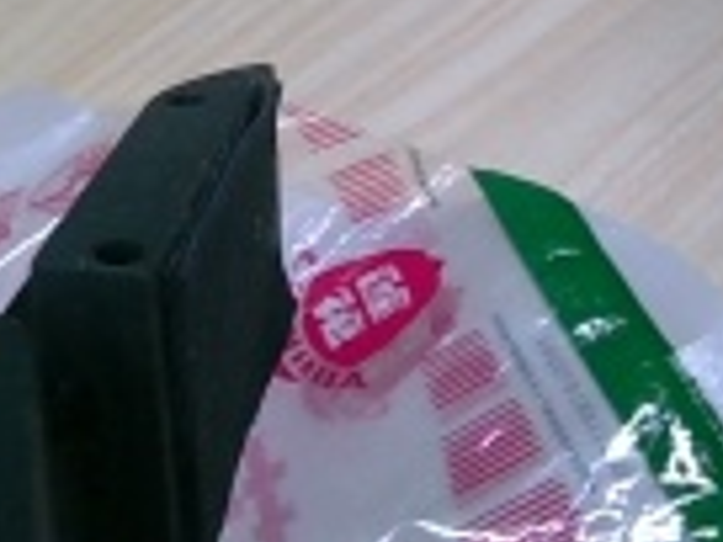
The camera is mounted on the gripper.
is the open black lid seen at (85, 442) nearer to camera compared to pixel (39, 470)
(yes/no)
not found
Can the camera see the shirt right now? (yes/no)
no
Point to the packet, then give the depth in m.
(417, 422), 0.16 metres
